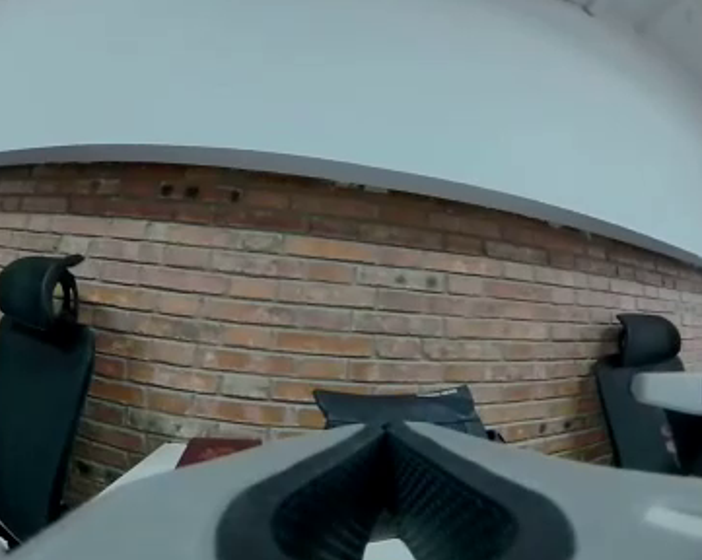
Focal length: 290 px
Question: Roughly how far is the point at (500, 154) from the point at (411, 352) in the actual scene?
Answer: Approx. 0.572 m

Question: How long would a straight line from the point at (294, 185) to the point at (127, 150) be?
Answer: Approx. 0.433 m

Question: I want to know how far the point at (308, 282) is from the camera.
Answer: Approx. 0.714 m

Question: Check whether the distance from the camera to the point at (479, 397) is below 0.5 m. Answer yes or no.
Answer: No

Question: What's the spatial distance between the point at (479, 397) and the point at (308, 282)?
Answer: Approx. 0.543 m

Question: distance from camera to the point at (127, 150)?
Answer: Approx. 0.609 m

